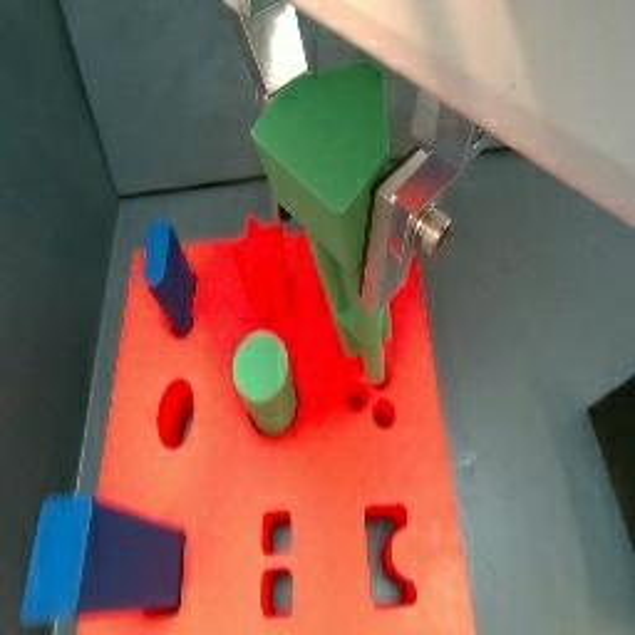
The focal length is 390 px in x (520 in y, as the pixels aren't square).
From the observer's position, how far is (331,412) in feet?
0.87

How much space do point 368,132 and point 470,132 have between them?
0.03 meters

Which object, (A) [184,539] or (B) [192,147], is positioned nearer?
(A) [184,539]

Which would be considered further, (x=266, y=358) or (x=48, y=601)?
(x=266, y=358)

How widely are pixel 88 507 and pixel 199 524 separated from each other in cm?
10.1

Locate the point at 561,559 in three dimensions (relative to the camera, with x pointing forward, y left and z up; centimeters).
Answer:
(26.8, -17.5, -12.5)

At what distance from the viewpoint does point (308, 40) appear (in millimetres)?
368

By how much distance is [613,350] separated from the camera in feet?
1.04

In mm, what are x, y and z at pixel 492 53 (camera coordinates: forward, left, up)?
(67, -32, 35)

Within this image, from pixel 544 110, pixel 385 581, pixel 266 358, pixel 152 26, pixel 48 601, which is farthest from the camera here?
pixel 152 26

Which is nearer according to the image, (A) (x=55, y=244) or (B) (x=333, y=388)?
(B) (x=333, y=388)

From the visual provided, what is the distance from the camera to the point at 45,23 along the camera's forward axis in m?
0.34

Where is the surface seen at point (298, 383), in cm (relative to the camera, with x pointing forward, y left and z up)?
(27.3, 0.8, -3.3)

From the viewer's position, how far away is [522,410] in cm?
30.6

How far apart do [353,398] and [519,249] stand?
0.20 meters

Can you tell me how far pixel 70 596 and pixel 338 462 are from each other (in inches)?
6.04

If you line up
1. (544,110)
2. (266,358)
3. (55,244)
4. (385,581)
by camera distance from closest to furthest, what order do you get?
(544,110), (266,358), (385,581), (55,244)

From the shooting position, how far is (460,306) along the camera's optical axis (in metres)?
0.34

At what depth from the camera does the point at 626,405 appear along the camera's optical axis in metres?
0.26

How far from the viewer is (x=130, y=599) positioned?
178 mm

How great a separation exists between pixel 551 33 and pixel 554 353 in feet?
1.03

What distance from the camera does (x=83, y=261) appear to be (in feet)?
1.15

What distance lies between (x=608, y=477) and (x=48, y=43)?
1.756ft
